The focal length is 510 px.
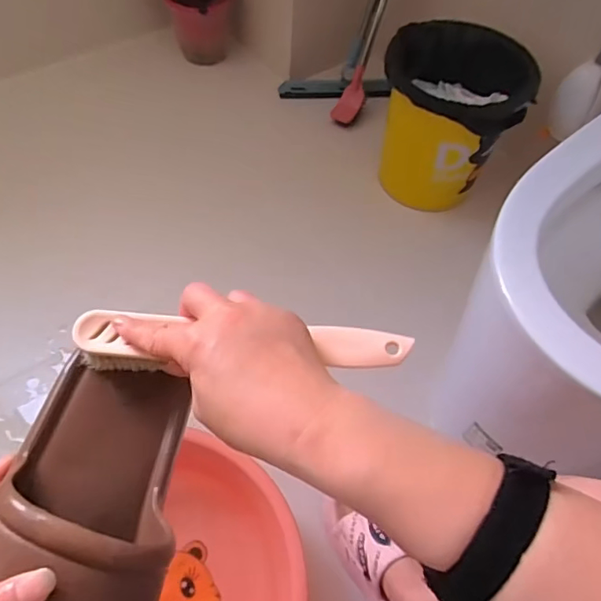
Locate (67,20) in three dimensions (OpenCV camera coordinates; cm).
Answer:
(-81.5, -98.0, 177.1)

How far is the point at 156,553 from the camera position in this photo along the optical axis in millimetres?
280

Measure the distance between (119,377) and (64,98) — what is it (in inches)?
49.65

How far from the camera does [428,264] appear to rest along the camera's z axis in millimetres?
1008

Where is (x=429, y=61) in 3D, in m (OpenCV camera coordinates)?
(0.266, -0.495, 1.050)

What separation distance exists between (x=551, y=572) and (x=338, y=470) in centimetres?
9.8

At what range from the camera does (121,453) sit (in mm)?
348

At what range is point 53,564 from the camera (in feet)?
0.845

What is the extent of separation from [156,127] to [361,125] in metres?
0.525

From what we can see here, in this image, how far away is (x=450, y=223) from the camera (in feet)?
3.370

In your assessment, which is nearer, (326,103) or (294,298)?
(294,298)

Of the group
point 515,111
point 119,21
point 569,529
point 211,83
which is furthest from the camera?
point 119,21

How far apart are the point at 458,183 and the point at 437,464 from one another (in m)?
0.907

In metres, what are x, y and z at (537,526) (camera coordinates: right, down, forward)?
(0.105, 0.100, 0.224)

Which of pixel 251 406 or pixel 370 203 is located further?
pixel 370 203

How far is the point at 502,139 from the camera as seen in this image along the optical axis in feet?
3.764

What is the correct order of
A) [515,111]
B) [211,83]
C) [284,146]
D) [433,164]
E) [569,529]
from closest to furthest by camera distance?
1. [569,529]
2. [515,111]
3. [433,164]
4. [284,146]
5. [211,83]

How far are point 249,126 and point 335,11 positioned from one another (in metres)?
0.344

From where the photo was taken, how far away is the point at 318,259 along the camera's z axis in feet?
3.700

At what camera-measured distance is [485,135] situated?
0.941 m

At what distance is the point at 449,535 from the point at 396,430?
52 mm

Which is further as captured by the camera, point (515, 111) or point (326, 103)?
point (326, 103)

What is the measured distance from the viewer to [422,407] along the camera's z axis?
2.924ft
